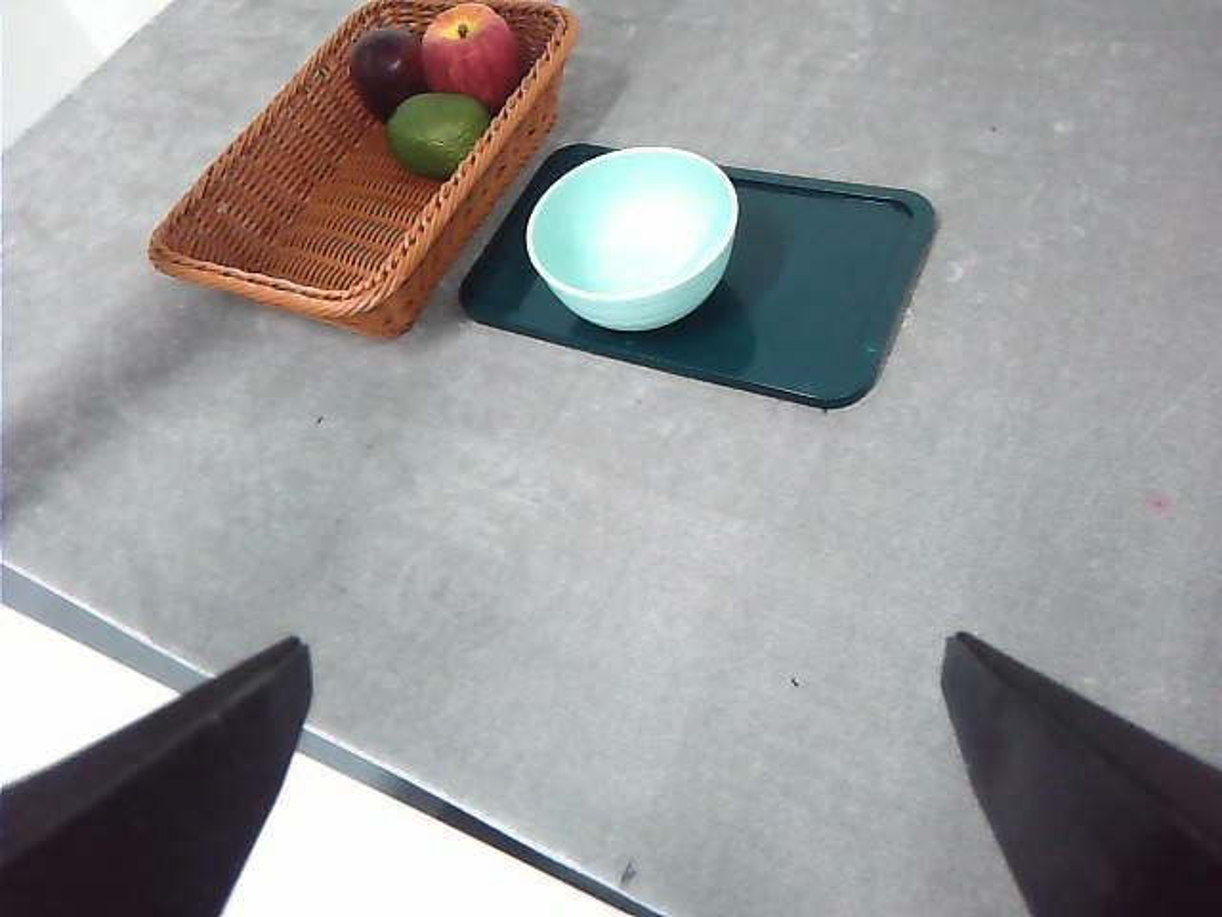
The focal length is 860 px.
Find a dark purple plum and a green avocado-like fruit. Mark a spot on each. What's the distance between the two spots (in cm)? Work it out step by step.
Dark purple plum: pixel (386, 63), depth: about 60.1 cm
Green avocado-like fruit: pixel (440, 134), depth: about 56.4 cm
Difference in the image plane: about 7.7 cm
Depth difference = 60.1 - 56.4 = 3.7 cm
Distance = sqrt(difference in the image plane^2 + depth difference^2) = sqrt(7.7^2 + 3.7^2) = 8.5 cm
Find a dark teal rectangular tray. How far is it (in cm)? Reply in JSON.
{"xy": [820, 285], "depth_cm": 50.3}
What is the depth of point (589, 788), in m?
0.379
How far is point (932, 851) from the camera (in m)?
0.342
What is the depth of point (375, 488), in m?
0.489
